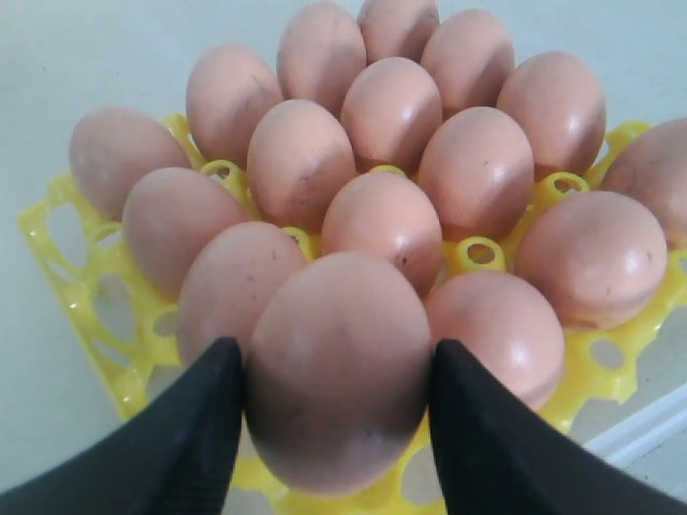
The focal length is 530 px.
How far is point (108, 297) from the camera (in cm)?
21.4
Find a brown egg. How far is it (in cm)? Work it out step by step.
Pixel: (118, 145)
Opposite edges: (77, 186), (160, 124)
Apparent size = sqrt((160 - 77)^2 + (186 - 124)^2) = 104 px
Actual size ≈ 3.9 cm
Distance from the camera = focal length * actual size / apparent size = 530 * 3.9 / 104 = 19.9 cm
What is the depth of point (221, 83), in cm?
21.1
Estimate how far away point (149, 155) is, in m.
0.20
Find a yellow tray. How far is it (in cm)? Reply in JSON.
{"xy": [125, 362], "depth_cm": 18.5}
